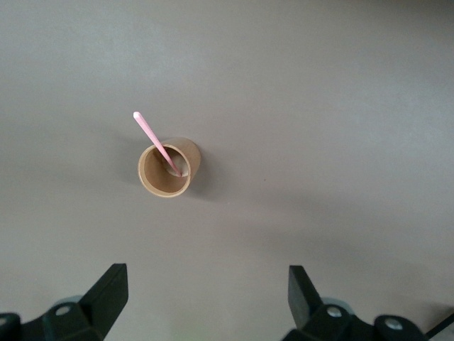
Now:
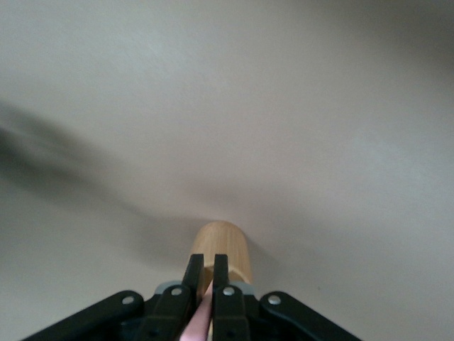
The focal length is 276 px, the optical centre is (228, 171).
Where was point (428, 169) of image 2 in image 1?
[328, 67]
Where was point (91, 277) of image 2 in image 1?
[91, 198]
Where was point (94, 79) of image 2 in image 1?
[63, 44]
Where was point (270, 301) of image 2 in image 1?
on the gripper
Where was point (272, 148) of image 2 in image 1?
[203, 73]
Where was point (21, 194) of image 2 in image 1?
[29, 142]
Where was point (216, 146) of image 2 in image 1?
[161, 79]
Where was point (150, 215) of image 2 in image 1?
[124, 142]
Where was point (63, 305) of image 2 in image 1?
[75, 223]
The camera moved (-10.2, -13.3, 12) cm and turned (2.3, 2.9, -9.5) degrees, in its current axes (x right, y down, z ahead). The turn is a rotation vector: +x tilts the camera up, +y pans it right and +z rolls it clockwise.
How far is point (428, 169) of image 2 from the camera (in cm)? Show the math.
Same point in image 1: (328, 67)
Lens distortion: small
Corrected for the turn = (328, 67) rotated by (-2.3, -2.9, 9.5) degrees = (326, 97)
Parallax in x = 326 - 428 = -102 px
Pixels from centre = 326 - 228 = 98 px
Depth = (focal length · move right - pixels from centre · move ahead) / parallax = (276 · (-10.2) - 98 · 12) / (-102) = (-2815.2 - 1176) / (-102) = -3991.2 / (-102) = 39.1 cm
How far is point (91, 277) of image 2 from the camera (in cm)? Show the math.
Same point in image 1: (91, 198)
Lens distortion: small
Corrected for the turn = (91, 198) rotated by (-2.3, -2.9, 9.5) degrees = (69, 185)
Parallax in y = 185 - 277 = -92 px
Pixels from centre = 185 - 171 = 14 px
Depth = (focal length · move down - pixels from centre · move ahead) / parallax = (276 · (-13.3) - 14 · 12) / (-92) = (-3670.8 - 168) / (-92) = -3838.8 / (-92) = 41.7 cm
